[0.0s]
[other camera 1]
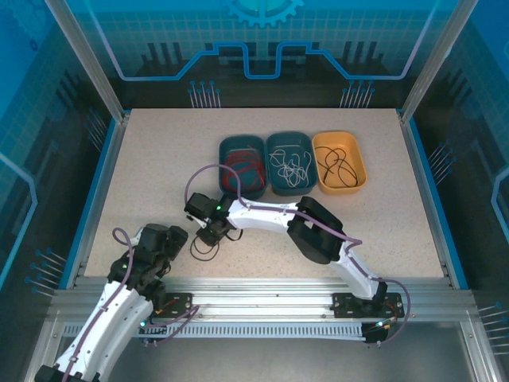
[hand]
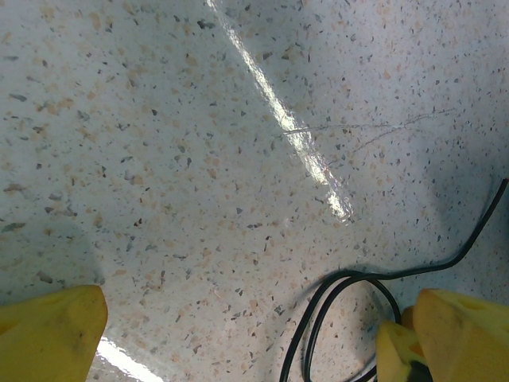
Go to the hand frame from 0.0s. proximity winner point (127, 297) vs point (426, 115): point (127, 297)
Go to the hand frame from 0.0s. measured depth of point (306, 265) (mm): 144
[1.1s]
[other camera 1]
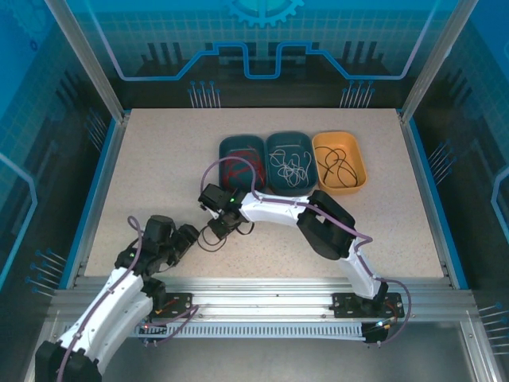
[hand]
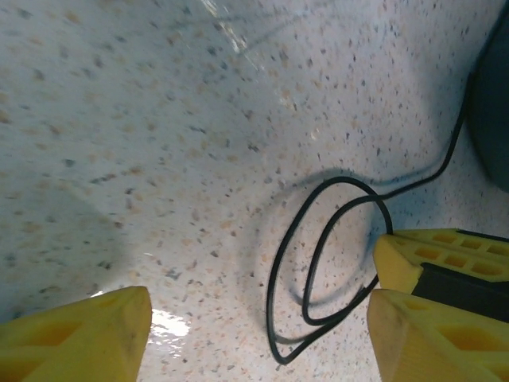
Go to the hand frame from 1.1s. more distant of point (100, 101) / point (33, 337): point (100, 101)
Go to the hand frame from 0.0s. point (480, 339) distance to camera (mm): 67
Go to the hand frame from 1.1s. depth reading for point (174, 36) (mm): 96
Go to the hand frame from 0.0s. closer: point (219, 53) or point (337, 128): point (219, 53)
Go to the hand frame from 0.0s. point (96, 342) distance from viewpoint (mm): 90
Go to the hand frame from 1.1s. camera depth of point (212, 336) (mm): 130
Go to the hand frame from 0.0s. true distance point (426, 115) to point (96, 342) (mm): 188
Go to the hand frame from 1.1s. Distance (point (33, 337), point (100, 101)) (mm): 62
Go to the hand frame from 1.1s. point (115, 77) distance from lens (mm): 90
